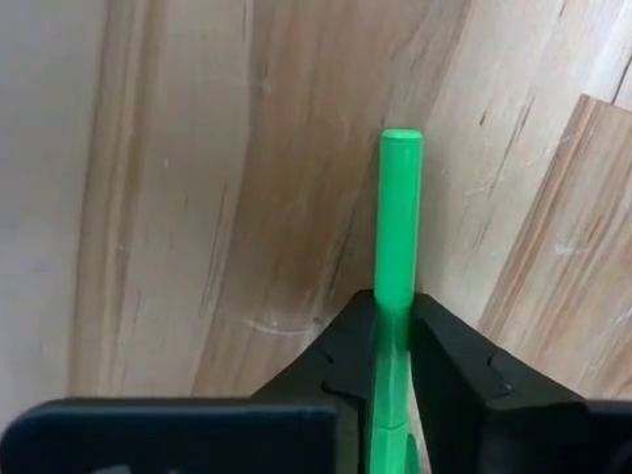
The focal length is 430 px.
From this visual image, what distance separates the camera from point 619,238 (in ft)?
0.339

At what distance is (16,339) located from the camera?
4.41 inches

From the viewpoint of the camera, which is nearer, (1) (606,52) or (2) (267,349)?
(1) (606,52)

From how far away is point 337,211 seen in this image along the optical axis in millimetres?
101

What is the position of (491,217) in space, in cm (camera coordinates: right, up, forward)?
(4.3, 0.5, 10.1)

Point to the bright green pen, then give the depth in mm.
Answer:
(395, 210), 94 mm

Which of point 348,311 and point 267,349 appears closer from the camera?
point 348,311

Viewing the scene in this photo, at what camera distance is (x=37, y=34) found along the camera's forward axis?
87 mm

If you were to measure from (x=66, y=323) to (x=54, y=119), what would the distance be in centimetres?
4.9

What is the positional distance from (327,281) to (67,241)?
0.060 meters

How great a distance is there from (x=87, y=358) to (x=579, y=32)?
0.140 meters

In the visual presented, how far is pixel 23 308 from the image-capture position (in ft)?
0.358

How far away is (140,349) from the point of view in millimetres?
114

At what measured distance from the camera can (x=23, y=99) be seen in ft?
0.300

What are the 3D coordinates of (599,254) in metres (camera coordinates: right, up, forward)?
(0.075, -0.005, 0.105)

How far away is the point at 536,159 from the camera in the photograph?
0.096 metres

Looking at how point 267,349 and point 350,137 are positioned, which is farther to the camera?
point 267,349

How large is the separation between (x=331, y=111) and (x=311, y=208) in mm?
22
